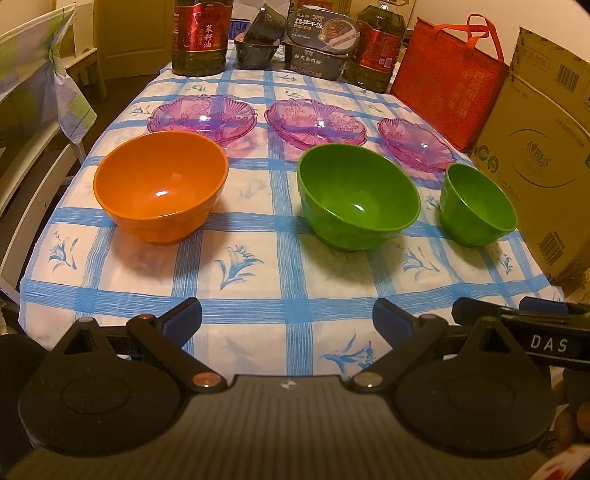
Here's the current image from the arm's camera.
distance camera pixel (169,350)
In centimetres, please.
7.1

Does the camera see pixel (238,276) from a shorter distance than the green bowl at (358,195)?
Yes

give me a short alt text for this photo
colourful bowls and dishes laid out on a covered table in front of a black gripper.

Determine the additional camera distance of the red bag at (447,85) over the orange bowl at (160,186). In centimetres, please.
24.7

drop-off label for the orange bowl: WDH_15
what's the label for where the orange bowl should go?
the orange bowl should go to WDH_15.

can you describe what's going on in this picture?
a black gripper is facing a table covered with a blue and white checked cloth. there are orange and green bowls near the front, with shiny purple dishes behind them. bottles and black tubs sit at the back, and a red bag and cardboard packaging are on the right.

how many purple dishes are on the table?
three purple dishes

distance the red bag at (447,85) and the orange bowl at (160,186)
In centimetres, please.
72.1

